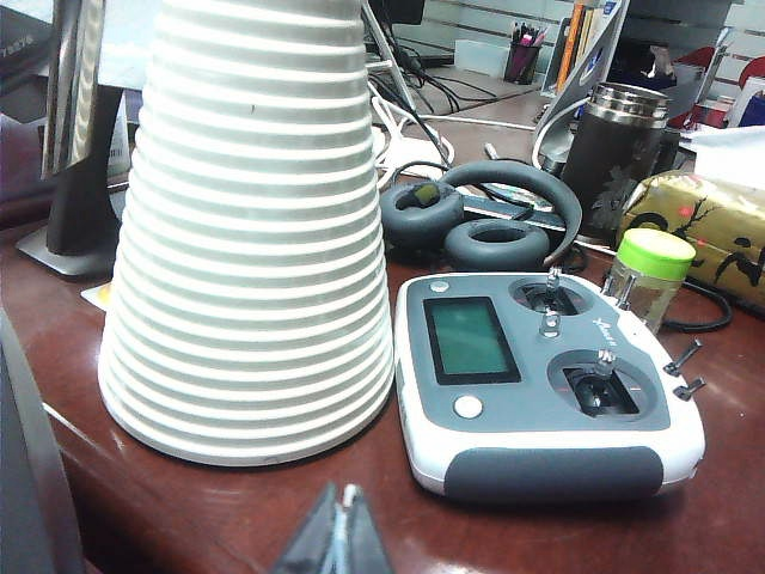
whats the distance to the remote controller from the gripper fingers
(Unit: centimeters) 20.4 centimetres
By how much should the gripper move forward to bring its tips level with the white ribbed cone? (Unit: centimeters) 15.1 centimetres
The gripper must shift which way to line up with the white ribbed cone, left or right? Left
